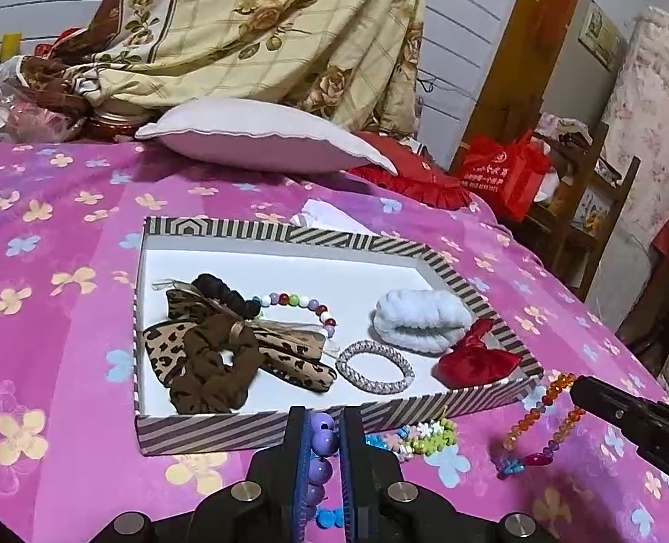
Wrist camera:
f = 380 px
The depth of the surface at (400,22) exceeds that of the surface at (156,31) by 0.158 meters.
The real-world distance between the surface at (156,31) and the surface at (180,76) is approximately 0.176 meters.
The distance from the camera to the surface at (264,306) is 0.314 meters.
Measured from the camera, the surface at (180,76) sits behind the surface at (538,369) by 0.507 meters.
The surface at (264,306) and the surface at (538,369) are 0.256 meters apart.
From the viewpoint of this photo, the surface at (110,118) is 0.707 meters away.
The surface at (330,272) is at a depth of 0.399 meters.
